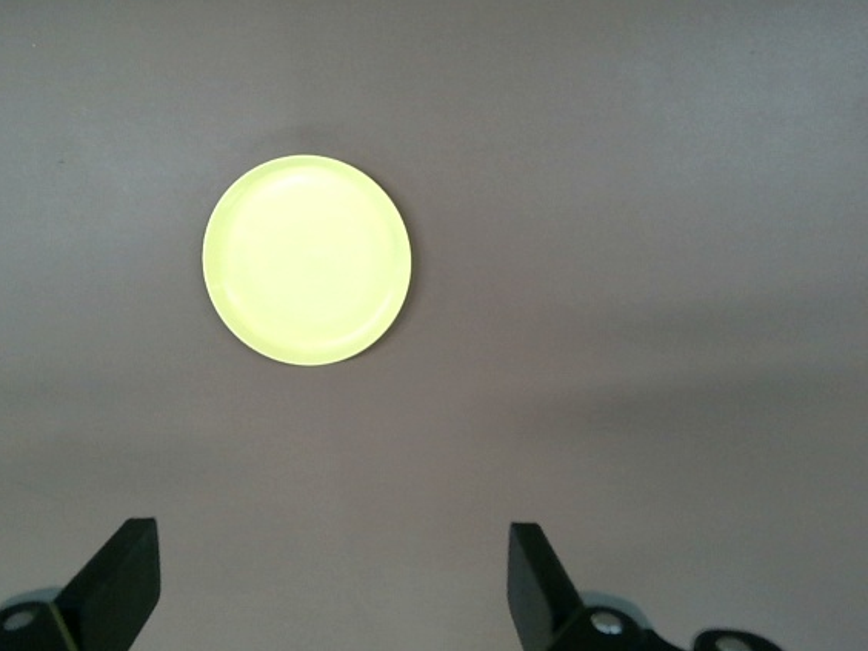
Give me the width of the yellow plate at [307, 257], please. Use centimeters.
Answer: 18.7 centimeters
